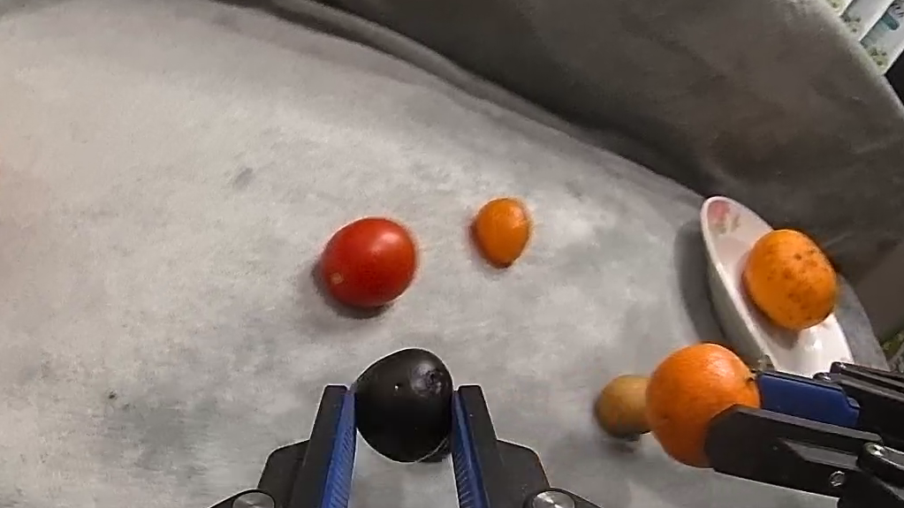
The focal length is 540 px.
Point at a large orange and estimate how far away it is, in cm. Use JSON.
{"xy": [695, 382], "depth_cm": 12.9}
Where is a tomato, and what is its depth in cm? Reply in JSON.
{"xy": [371, 259], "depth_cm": 17.3}
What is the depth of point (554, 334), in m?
0.22
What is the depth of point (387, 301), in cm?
18.3
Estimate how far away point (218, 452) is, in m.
0.13
